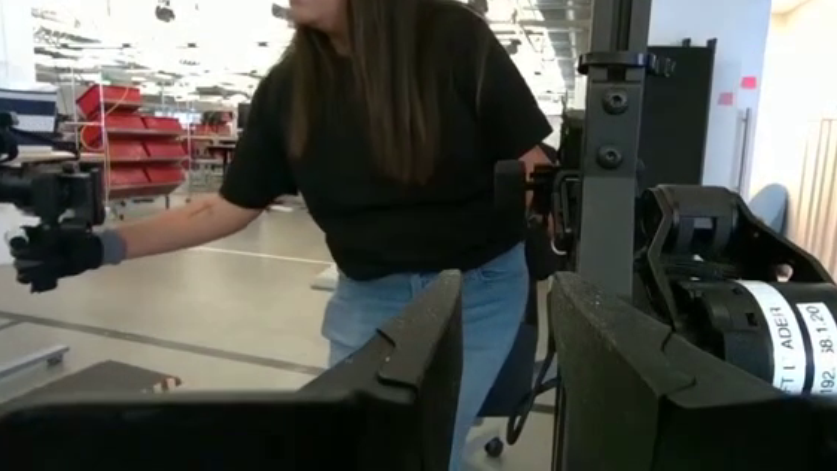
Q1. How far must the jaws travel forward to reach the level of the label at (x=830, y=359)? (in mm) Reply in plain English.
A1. To be level with the label at (x=830, y=359), the gripper must still advance 47 millimeters.

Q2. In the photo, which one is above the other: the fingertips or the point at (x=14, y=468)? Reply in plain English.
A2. The fingertips appear above the point at (x=14, y=468) in the photo.

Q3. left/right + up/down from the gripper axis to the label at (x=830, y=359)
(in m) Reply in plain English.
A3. To line the gripper up with the label at (x=830, y=359) in its own frame, it should move 0.121 meters right and 0.055 meters down.

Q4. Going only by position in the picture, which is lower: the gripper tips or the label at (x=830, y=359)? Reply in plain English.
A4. In the picture, the label at (x=830, y=359) appears lower than the gripper tips.

